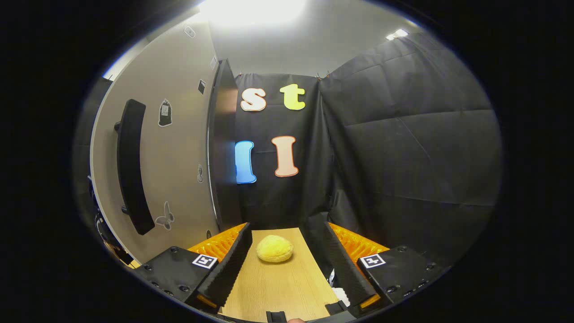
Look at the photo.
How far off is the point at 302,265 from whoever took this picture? 39.9 cm
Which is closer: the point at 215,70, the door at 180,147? The door at 180,147
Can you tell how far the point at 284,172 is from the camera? 80.0 cm
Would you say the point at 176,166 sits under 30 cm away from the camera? Yes
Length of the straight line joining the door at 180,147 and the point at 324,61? 130.4 cm
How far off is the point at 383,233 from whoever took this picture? 42.1 cm
